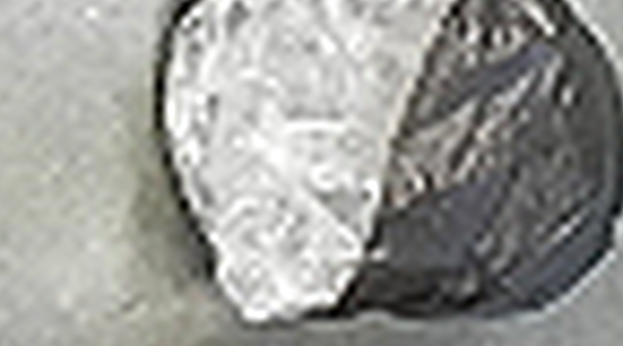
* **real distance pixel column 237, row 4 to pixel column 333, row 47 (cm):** 9.5
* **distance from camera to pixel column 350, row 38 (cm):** 46.4
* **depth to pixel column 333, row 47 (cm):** 46.9
